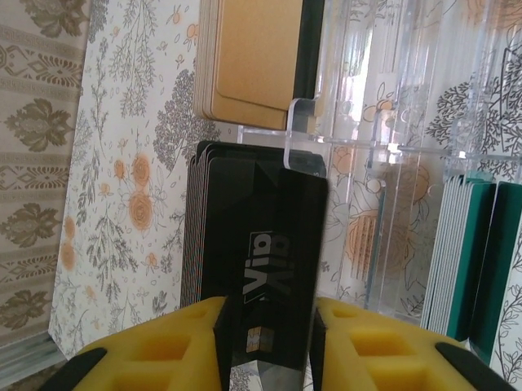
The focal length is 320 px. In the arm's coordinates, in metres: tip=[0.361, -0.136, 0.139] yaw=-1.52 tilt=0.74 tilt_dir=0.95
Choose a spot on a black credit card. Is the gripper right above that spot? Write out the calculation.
Black credit card: at (269, 244)
Spot straight below the gripper: (385, 248)
Gap right in the image ≈ -0.019 m
Gap up in the image ≈ 0.015 m
Image right, in the arm's axes = (cos(yaw), sin(yaw)) = (cos(-1.52), sin(-1.52)) = (0.051, -0.999)
Image up, in the arm's axes = (-sin(yaw), cos(yaw)) = (0.999, 0.051)
Move = gap right × image right + gap up × image up = -0.019 × (0.051, -0.999) + 0.015 × (0.999, 0.051) = (0.014, 0.020) m
New position = tip + move = (0.361, -0.136) + (0.014, 0.020) = (0.375, -0.116) m
Length of the move = √(0.014² + 0.020²) = 0.024 m
Lined up (within 0.02 m)? 0.024 ≥ 0.02, so no
